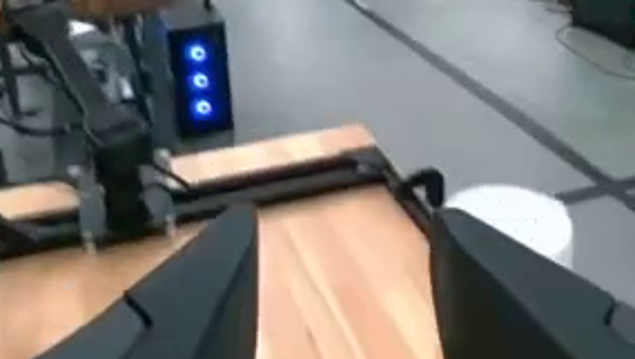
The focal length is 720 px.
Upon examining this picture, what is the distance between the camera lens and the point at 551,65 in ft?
11.65

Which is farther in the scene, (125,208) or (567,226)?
(125,208)

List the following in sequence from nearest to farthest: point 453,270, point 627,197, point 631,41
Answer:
point 453,270 → point 627,197 → point 631,41

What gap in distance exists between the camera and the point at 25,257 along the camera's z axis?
948mm

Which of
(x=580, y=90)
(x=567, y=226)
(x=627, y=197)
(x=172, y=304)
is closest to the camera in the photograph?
(x=172, y=304)

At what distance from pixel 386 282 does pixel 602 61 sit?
3.08 metres

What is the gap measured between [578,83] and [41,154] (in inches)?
92.94

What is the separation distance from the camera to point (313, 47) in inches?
153.30

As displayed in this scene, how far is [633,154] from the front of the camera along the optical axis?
2.77m

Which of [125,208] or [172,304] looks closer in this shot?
[172,304]

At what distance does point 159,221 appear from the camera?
968 millimetres

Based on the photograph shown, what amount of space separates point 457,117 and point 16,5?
2339mm

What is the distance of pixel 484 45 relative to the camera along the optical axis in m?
3.82

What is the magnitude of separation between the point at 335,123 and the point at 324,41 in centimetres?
100.2

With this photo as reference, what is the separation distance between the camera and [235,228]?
0.314ft

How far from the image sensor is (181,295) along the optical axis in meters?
0.07

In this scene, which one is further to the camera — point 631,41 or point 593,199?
point 631,41

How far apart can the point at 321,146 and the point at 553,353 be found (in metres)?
1.08

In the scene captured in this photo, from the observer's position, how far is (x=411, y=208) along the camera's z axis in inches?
39.70

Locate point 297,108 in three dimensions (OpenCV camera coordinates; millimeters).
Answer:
(-94, -327, 3264)

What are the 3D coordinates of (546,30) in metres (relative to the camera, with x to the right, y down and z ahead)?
(1.257, -0.824, 3.973)

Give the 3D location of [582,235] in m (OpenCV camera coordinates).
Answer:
(0.844, 0.173, 2.369)

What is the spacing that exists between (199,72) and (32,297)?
7.061 feet
